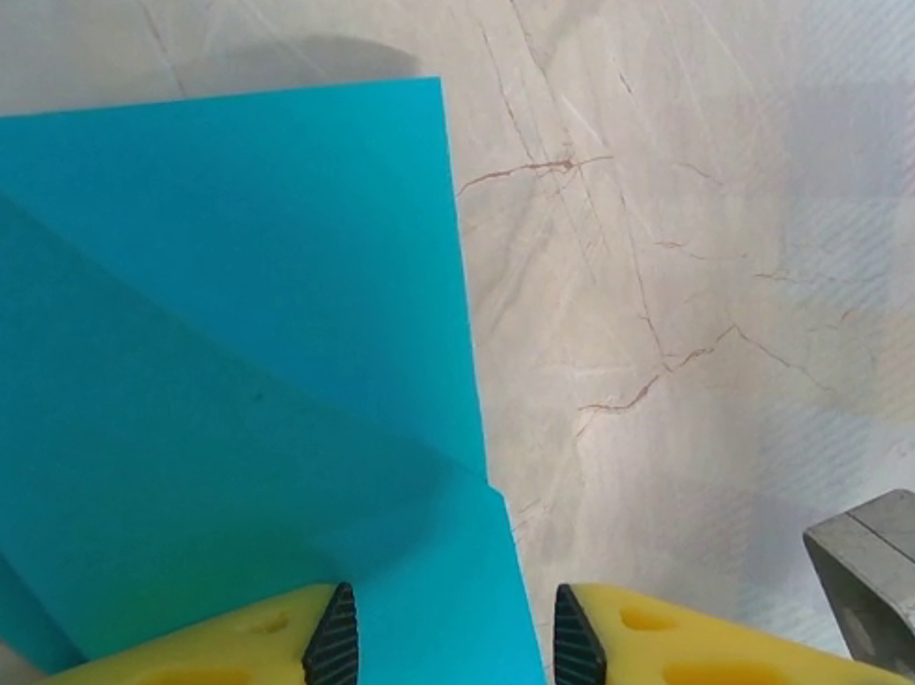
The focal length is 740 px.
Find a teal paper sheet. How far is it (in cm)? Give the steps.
Location: (155, 482)
Edge pixels: (78, 646), (255, 368)
Size in the image = √((255 − 78)² + (646 − 368)²) = 330 px
Actual size ≈ 3.3 cm
Distance = focal length × actual size ÷ size in the image = 740 × 3.3 ÷ 330 = 7.4 cm
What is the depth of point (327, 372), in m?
0.091
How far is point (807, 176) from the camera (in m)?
0.209
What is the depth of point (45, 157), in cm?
6.6
